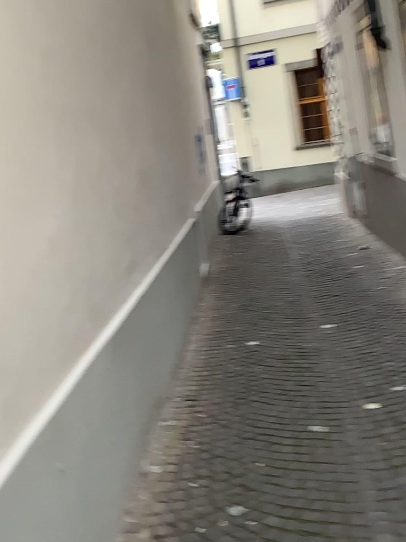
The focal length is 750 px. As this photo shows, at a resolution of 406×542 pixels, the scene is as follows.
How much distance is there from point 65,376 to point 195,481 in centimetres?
103

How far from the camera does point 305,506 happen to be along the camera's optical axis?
10.2ft

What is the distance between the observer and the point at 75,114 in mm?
3191

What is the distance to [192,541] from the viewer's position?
2918 mm

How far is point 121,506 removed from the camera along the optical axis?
3.15 meters

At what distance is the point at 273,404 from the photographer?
4.28 meters

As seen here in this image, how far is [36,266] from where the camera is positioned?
2.50 metres

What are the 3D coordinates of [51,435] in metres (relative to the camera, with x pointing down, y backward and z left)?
(0.51, -2.39, 0.48)

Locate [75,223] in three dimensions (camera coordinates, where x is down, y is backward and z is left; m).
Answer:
(-0.19, -3.05, 0.52)

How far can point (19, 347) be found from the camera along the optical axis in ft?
7.42

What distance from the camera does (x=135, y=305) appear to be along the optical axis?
13.0 ft

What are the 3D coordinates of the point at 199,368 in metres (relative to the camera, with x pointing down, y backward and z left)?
(0.63, -4.97, 0.03)

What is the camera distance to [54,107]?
2.85 m

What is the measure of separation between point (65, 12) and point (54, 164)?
2.57 feet
